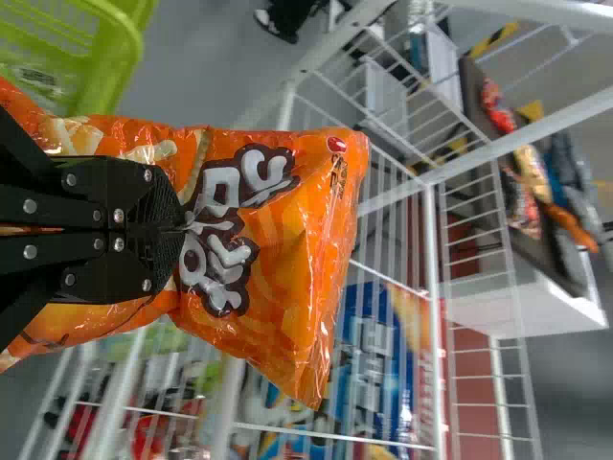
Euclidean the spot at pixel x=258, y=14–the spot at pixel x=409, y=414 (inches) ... 79.3
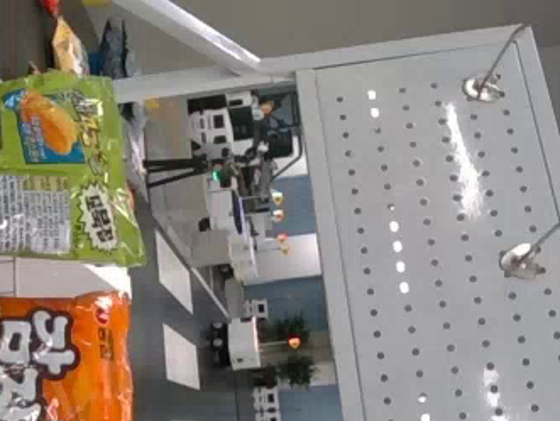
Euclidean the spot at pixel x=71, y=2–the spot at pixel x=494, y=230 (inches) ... 62.3
